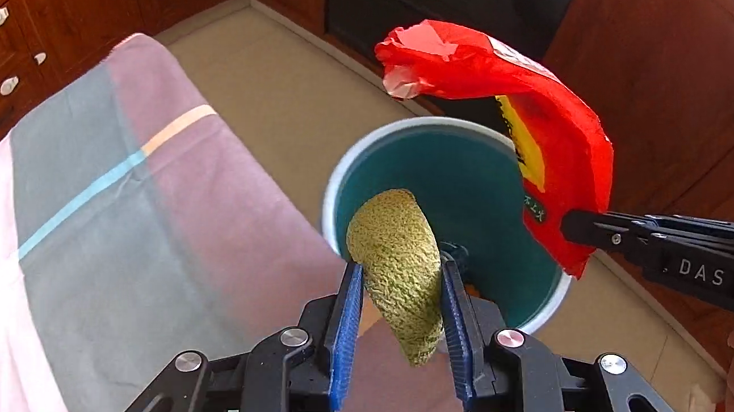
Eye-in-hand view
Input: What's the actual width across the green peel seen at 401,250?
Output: 0.028 m.
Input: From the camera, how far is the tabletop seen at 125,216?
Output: 0.193 m.
